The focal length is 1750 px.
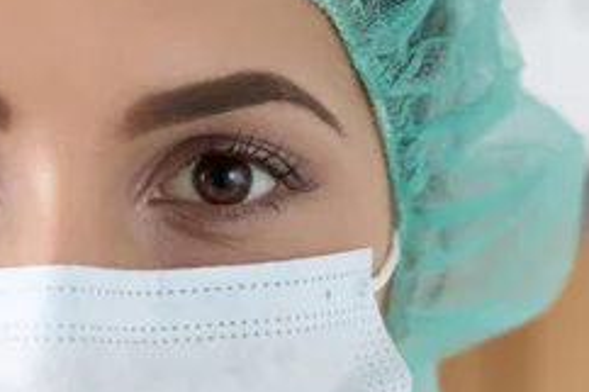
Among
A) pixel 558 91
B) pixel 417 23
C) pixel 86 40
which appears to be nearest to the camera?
pixel 86 40

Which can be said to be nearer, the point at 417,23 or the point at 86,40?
the point at 86,40

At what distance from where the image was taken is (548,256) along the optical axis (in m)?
1.16

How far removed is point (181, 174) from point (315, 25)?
120 millimetres

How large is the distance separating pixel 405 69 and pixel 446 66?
39 mm

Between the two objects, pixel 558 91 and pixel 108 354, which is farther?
pixel 558 91

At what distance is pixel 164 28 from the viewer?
0.89 metres

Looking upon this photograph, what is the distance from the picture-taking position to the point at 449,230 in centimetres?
113

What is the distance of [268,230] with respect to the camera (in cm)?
96

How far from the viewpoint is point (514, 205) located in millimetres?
1157

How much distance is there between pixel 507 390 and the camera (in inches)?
107

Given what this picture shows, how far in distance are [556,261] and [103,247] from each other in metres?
0.38

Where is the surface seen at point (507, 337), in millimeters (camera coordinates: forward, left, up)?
(2697, -325, -216)

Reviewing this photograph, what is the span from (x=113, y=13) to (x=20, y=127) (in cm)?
7

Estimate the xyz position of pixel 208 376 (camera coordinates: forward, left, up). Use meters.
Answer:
(0.94, 0.05, -0.10)

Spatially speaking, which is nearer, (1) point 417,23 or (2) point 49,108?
(2) point 49,108

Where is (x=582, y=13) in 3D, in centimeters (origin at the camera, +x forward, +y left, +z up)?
(270, -43, 27)

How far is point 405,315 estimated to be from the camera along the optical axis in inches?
43.1

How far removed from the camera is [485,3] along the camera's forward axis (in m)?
1.06

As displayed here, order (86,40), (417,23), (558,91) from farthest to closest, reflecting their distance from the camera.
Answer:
(558,91) > (417,23) > (86,40)

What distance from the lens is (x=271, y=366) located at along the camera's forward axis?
0.97 m

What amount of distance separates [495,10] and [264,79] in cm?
20

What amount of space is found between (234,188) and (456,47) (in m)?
0.19
